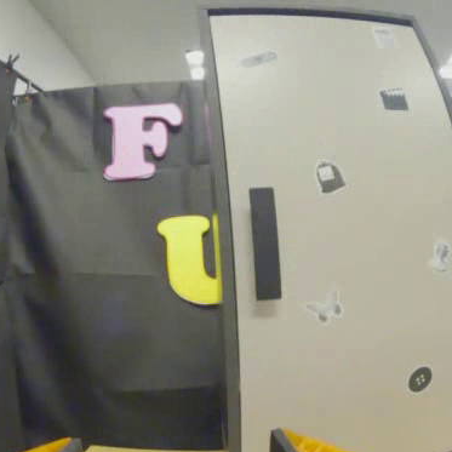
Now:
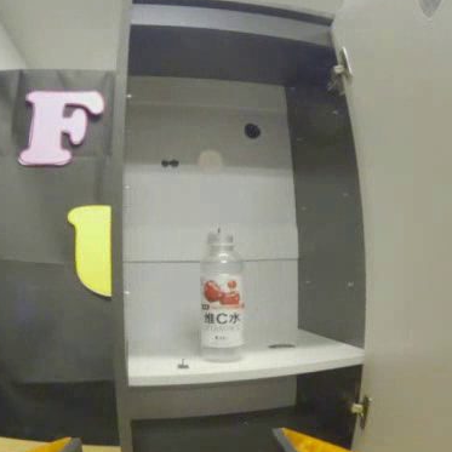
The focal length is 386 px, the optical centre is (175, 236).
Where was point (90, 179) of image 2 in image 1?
[177, 191]
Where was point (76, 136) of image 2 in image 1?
[158, 148]
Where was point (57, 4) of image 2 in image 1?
[117, 18]
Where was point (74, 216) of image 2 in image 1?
[164, 227]
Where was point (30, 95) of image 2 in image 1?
[108, 110]
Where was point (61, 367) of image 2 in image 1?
[158, 376]
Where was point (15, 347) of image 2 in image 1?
[112, 357]
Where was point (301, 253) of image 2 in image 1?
hidden
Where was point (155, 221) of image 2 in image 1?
hidden
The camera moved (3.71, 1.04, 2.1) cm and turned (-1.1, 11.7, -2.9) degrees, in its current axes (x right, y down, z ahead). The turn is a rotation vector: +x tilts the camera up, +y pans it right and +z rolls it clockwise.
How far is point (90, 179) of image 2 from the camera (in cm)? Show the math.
Same point in image 1: (177, 191)
Lens distortion: too large to triangulate
Depth by eye ≈ 122.2 cm
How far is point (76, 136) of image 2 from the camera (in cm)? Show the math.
Same point in image 1: (158, 148)
Lens distortion: too large to triangulate
Depth by eye ≈ 127.3 cm
